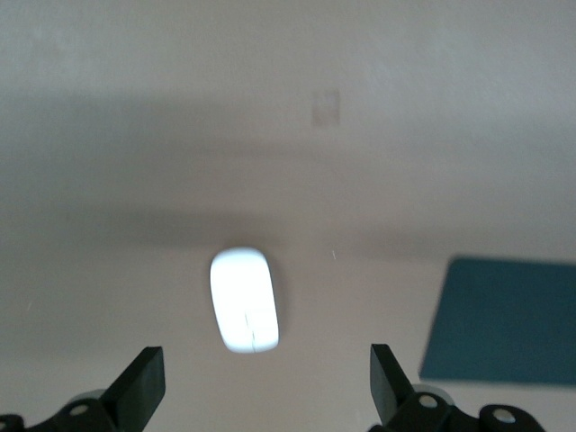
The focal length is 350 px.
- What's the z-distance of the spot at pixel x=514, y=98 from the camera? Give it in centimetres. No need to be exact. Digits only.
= 30
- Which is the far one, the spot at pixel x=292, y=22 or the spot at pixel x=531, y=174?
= spot at pixel x=531, y=174
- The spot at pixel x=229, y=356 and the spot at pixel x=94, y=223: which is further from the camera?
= spot at pixel x=229, y=356
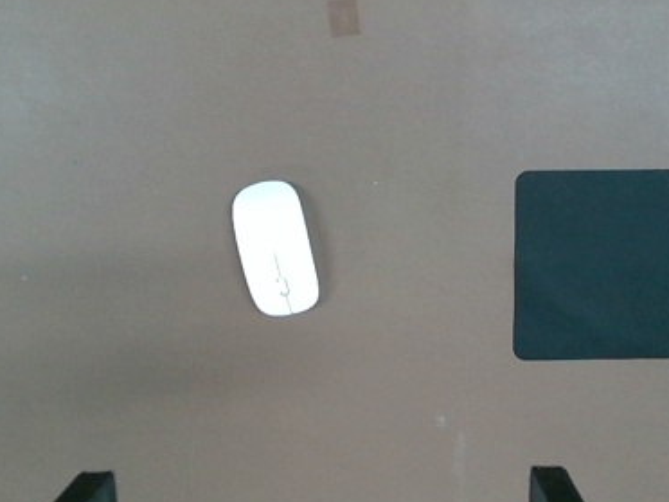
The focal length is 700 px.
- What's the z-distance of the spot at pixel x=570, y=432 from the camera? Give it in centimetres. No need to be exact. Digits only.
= 61
